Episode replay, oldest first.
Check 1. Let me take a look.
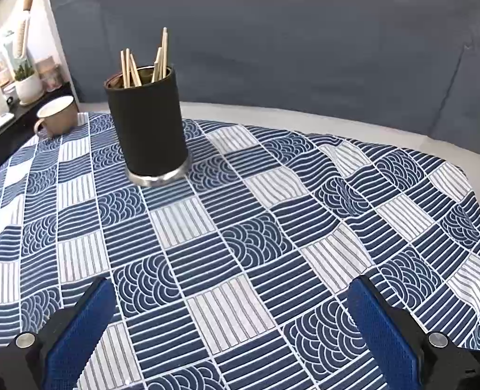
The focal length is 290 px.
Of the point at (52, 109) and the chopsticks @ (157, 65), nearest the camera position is the chopsticks @ (157, 65).
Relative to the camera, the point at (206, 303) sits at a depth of 30 centimeters.
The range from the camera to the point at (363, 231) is 36 centimeters.
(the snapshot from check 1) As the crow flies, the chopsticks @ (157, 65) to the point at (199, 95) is 24 centimeters.
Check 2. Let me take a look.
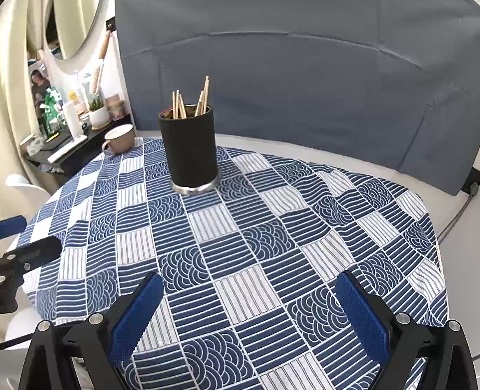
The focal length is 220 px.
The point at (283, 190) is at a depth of 45 centimeters.
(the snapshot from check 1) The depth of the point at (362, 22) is 41 centimeters.
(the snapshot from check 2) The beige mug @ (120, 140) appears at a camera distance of 57 centimeters.
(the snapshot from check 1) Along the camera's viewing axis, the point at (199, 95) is 62 centimeters out.
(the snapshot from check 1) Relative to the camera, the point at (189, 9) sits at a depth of 48 centimeters.
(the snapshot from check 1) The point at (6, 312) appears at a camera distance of 27 centimeters.
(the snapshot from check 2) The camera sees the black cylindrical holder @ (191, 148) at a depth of 39 centimeters.
